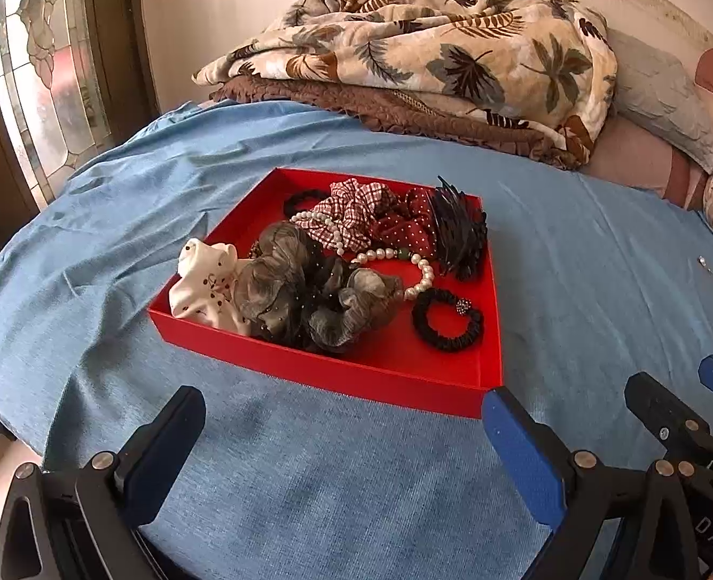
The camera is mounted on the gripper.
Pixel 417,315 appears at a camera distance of 24 centimetres.
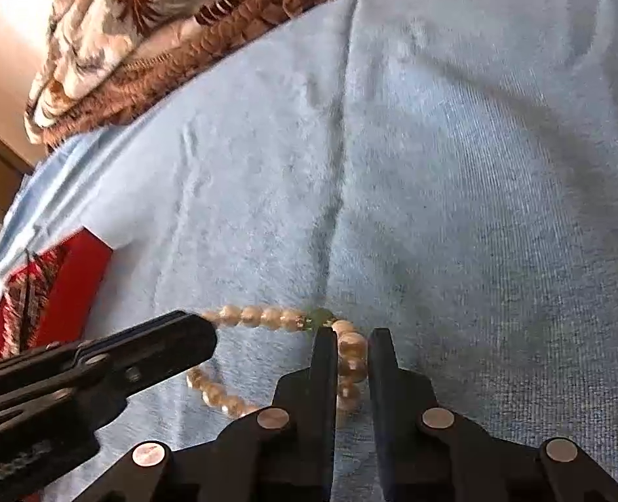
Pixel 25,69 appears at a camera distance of 90 centimetres.
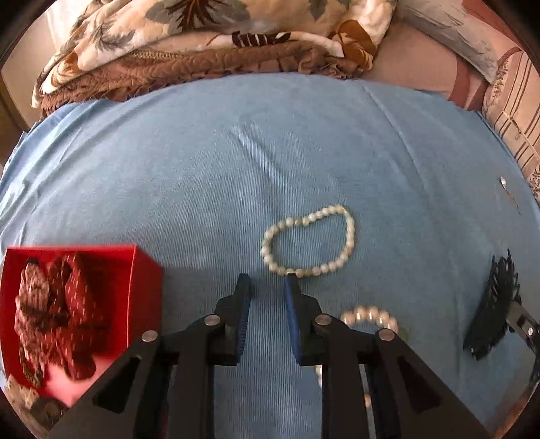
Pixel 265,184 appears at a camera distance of 15 centimetres.
